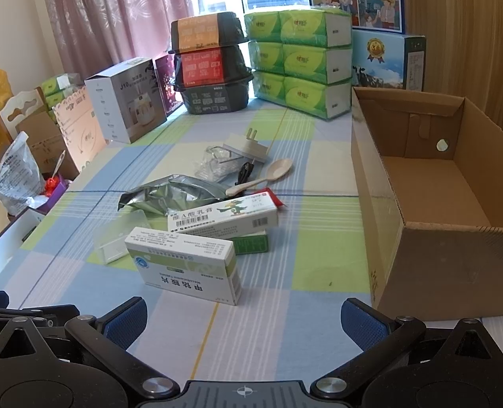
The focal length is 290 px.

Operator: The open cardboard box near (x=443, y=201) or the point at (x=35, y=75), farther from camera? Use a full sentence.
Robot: Out of the open cardboard box near (x=443, y=201) and the point at (x=35, y=75), the one further from the camera is the point at (x=35, y=75).
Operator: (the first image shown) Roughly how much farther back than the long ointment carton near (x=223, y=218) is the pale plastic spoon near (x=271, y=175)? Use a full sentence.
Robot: The depth of the pale plastic spoon near (x=271, y=175) minus the depth of the long ointment carton near (x=223, y=218) comes out to 15.2 centimeters.
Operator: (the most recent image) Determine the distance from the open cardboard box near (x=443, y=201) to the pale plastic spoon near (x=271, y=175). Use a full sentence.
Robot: Between the open cardboard box near (x=443, y=201) and the pale plastic spoon near (x=271, y=175), the distance is 28.3 centimeters.
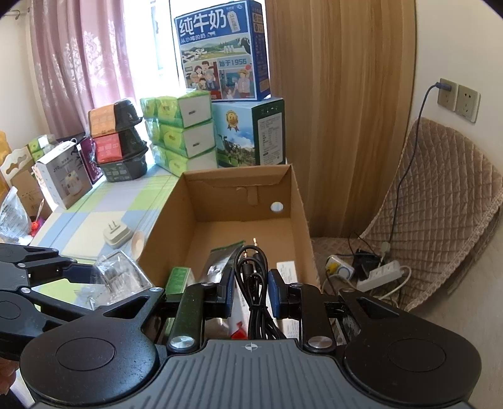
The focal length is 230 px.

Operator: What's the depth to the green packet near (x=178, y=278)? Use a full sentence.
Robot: Seen from the camera, the green packet near (x=178, y=278) lies at a depth of 33.5 centimeters.
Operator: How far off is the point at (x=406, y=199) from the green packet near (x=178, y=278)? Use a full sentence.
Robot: The point at (x=406, y=199) lies at a distance from the green packet near (x=178, y=278) of about 70.3 centimeters.
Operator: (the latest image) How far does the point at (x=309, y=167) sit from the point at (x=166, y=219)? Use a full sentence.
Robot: The actual distance between the point at (x=166, y=219) and the point at (x=309, y=167) is close to 58.5 centimeters.
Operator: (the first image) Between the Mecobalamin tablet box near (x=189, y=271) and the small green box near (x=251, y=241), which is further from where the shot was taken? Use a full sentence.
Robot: Between the small green box near (x=251, y=241) and the Mecobalamin tablet box near (x=189, y=271), the one lying at greater depth is the small green box.
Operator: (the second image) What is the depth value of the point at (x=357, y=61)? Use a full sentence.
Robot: From where the picture was taken, the point at (x=357, y=61) is about 55.2 centimeters away.
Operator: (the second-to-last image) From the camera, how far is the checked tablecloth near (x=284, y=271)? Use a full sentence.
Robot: The photo places the checked tablecloth near (x=284, y=271) at a depth of 33.4 centimeters.
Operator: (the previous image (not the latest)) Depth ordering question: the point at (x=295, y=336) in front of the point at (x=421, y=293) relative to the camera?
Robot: No
